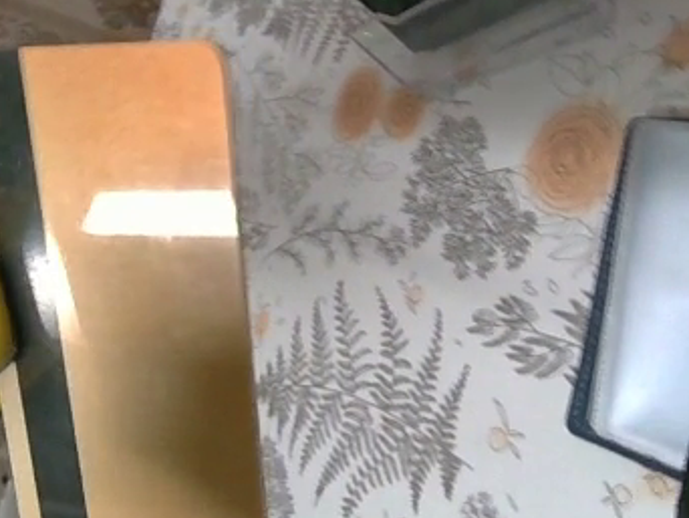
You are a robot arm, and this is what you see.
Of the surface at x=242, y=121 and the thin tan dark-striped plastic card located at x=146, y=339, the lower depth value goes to the thin tan dark-striped plastic card located at x=146, y=339.
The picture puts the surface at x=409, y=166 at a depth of 357 millimetres.
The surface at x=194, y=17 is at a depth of 614 millimetres.
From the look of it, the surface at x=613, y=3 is 280 millimetres from the camera.
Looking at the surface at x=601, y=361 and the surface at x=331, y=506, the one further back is the surface at x=331, y=506.
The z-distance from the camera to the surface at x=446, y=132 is 341 millimetres.
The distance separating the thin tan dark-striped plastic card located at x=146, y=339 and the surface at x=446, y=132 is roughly 263 millimetres.
